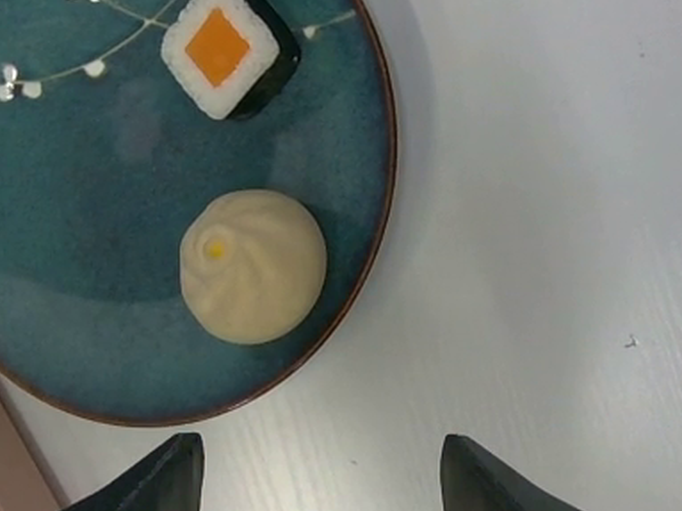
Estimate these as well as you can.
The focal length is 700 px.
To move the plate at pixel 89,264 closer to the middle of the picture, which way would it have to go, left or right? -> Right.
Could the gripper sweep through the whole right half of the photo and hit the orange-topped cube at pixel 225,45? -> No.
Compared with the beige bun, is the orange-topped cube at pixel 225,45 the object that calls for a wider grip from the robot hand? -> No.
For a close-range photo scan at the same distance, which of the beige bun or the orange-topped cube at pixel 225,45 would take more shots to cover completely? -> The beige bun.
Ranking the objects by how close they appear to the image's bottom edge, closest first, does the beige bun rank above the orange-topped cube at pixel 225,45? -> Yes.
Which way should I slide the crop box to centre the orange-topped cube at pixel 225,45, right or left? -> Left.
